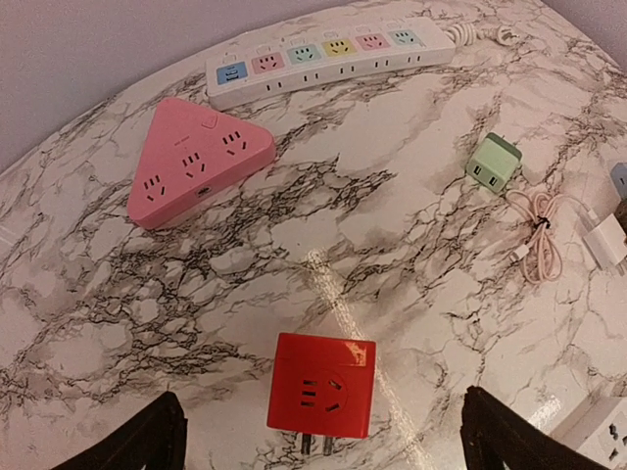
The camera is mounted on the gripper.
### what's the x/y/z offset of the plug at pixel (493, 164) from the fingertips in centimetres? camera axes: x forward, y left, z up
(17.5, -15.7, 12.4)

### Relative to the gripper's fingertips, what are the x, y and z of the long white power strip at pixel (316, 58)? Camera axes x forward, y left, z up; units centimetres.
(23.8, 0.4, 25.7)

### What are the coordinates, in centimetres, of the red cube socket in a camera-centered frame with axes x forward, y left, z up?
(17.9, -0.2, -7.9)

